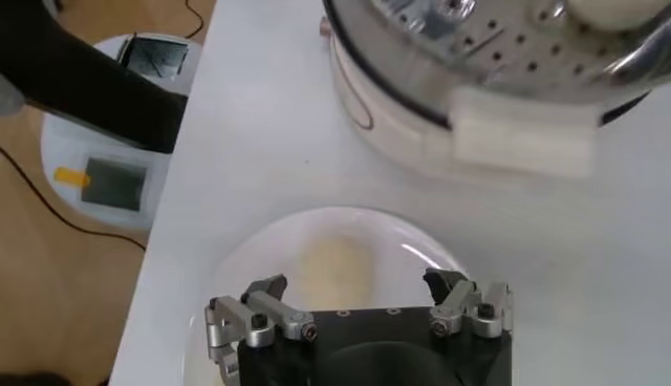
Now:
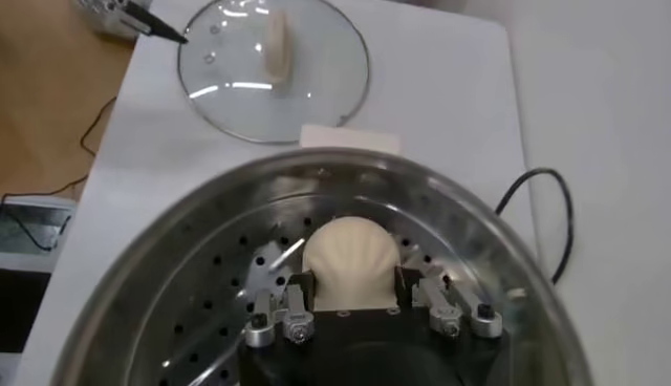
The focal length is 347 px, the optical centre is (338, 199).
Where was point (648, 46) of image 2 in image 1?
out of view
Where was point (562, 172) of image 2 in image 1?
out of view
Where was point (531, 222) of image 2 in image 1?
out of view
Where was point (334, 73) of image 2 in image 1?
out of view
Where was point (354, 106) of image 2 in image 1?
out of view
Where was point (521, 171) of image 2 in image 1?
out of view
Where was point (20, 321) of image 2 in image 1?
[159, 124]
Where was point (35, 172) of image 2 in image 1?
[150, 29]
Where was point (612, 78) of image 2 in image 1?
out of view
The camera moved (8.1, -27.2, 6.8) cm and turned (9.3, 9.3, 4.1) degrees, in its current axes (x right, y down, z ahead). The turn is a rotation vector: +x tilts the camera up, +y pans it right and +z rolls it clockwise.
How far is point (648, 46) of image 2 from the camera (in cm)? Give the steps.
Same point in image 1: out of view, so can't triangulate
Estimated depth ≈ 35.7 cm
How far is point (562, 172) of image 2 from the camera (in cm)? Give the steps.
Same point in image 1: out of view, so can't triangulate
Estimated depth ≈ 44.4 cm
